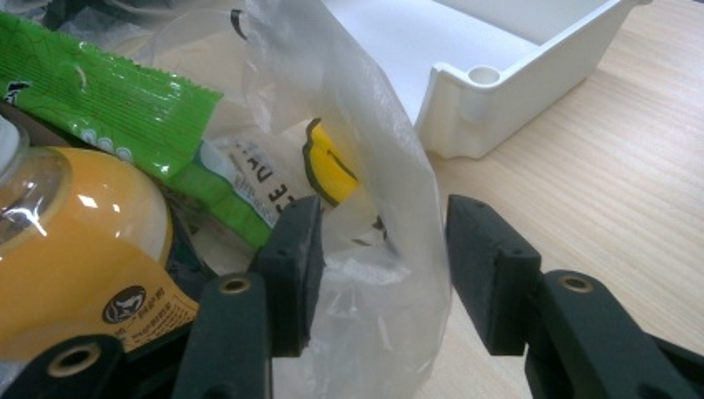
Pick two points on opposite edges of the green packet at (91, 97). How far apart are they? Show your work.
True size ≈ 3.0 cm
Endpoints: (76, 134), (111, 53)
Apparent size = sqrt((111 - 76)^2 + (134 - 53)^2) = 88 px
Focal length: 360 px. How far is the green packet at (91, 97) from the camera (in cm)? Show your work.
Depth = focal length * true size / apparent size = 360 * 3.0 / 88 = 12.3 cm
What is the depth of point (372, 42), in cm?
35.7
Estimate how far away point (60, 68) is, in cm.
12.3
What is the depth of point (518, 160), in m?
0.252
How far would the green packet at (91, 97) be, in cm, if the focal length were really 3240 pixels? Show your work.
Depth = focal length * true size / apparent size = 3240 * 3.0 / 88 = 110.5 cm
